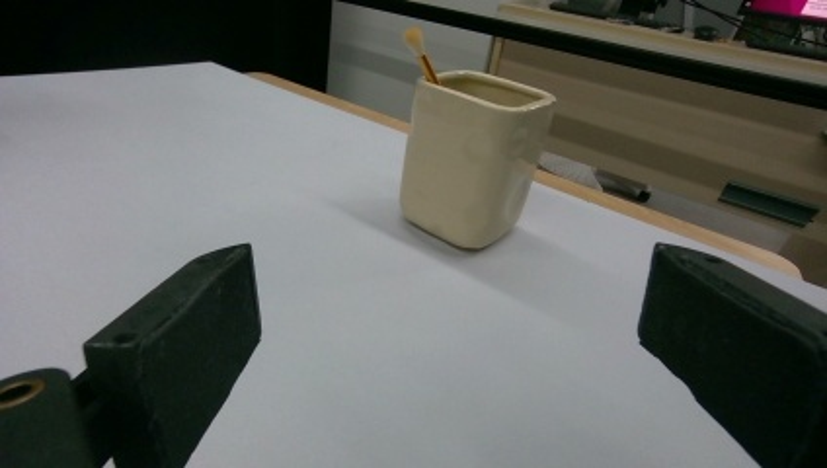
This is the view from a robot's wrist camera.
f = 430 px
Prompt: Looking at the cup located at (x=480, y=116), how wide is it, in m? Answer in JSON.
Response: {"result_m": 0.092}

